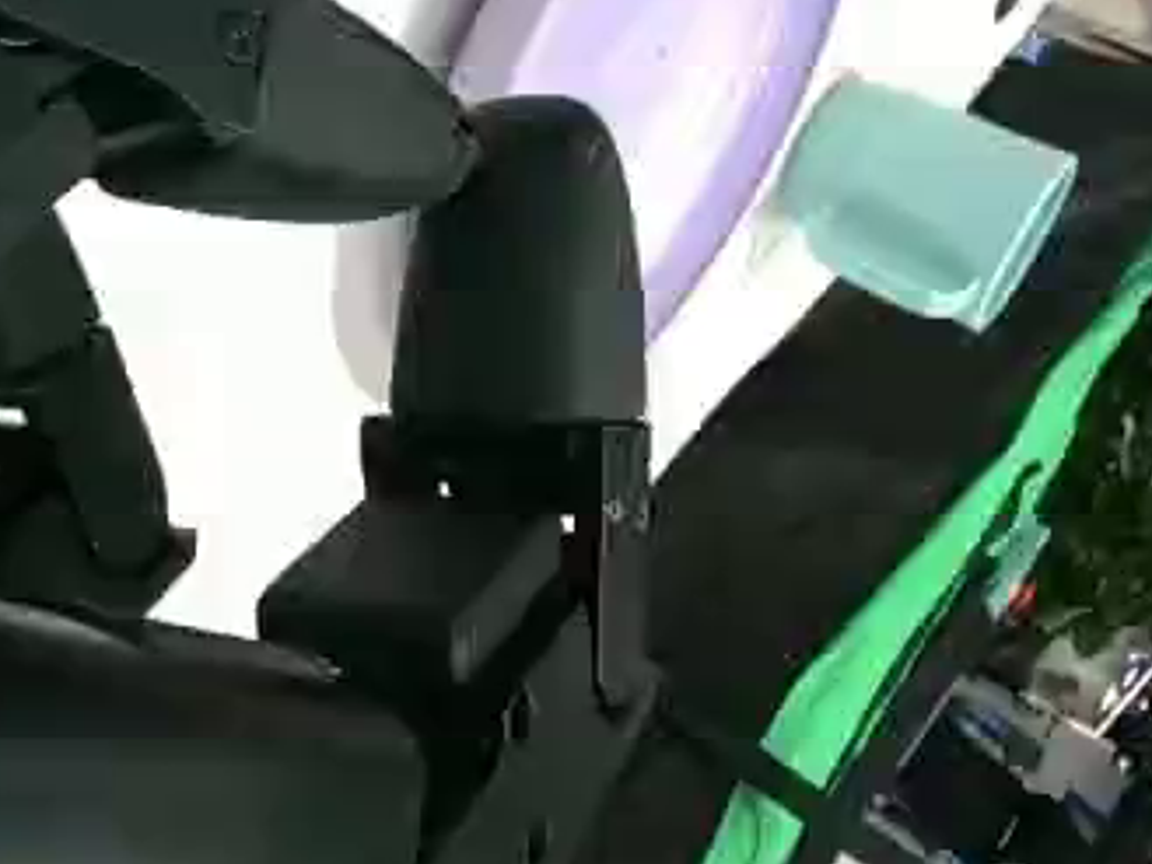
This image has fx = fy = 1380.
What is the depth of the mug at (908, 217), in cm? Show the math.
Actual size: about 8.2 cm
Edges: (876, 294), (955, 110)
Apparent size = sqrt((955 - 876)^2 + (294 - 110)^2) = 200 px
Distance from the camera = focal length * actual size / apparent size = 1380 * 8.2 / 200 = 56.6 cm
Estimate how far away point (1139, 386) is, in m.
4.196
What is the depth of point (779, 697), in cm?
94.2
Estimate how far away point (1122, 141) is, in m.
1.105
